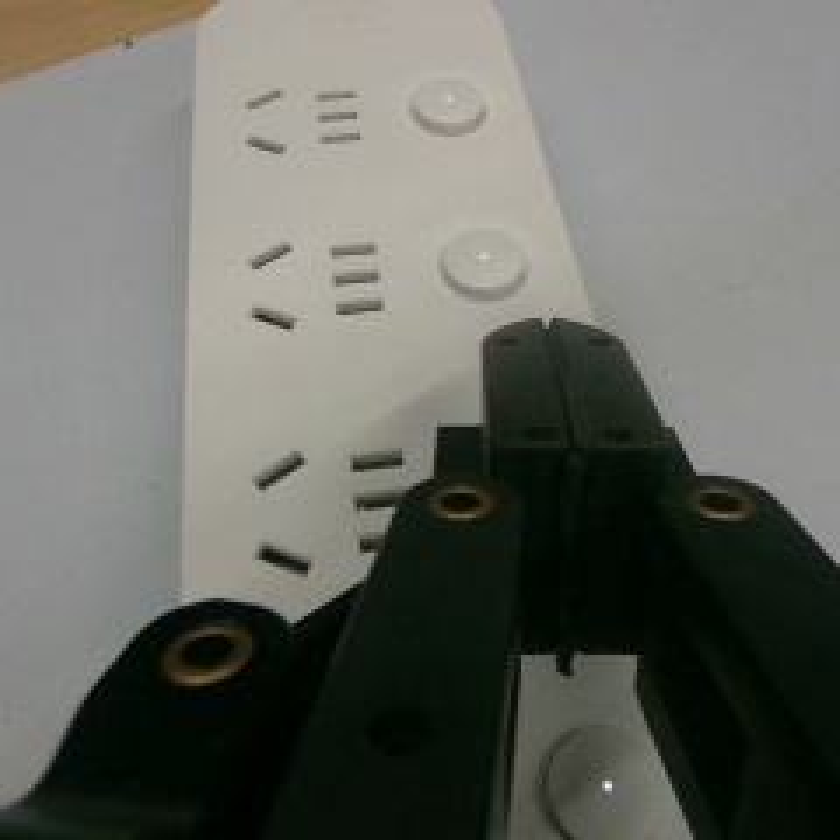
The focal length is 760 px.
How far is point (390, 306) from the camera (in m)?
0.127
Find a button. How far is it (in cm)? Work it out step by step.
Pixel: (484, 264)
Edge pixels: (442, 264), (526, 264)
Apparent size = 526 - 442 = 84 px
Physical size ≈ 1.5 cm
Distance from the camera = focal length * physical size / apparent size = 760 * 1.5 / 84 = 13.6 cm
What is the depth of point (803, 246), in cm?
18.5
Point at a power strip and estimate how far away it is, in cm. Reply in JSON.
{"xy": [274, 351], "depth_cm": 12.1}
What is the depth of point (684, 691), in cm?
7.2
